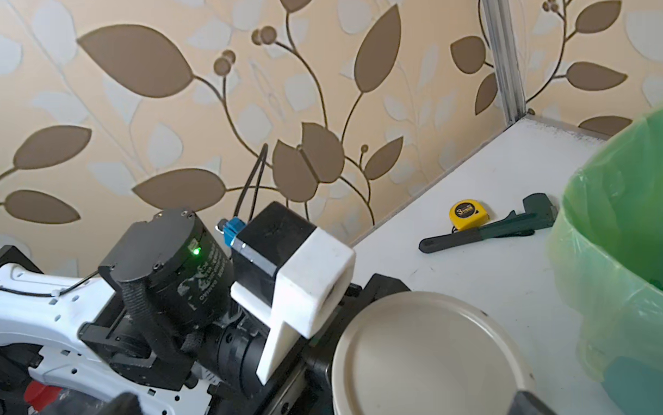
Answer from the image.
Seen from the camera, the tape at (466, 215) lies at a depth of 661 millimeters.
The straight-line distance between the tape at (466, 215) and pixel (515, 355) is 528 millimeters.
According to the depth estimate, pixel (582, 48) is 648 millimeters from the camera.
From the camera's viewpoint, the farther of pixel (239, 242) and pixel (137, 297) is pixel (137, 297).
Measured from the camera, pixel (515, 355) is 161 millimeters away.
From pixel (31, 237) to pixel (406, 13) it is 764 millimeters.
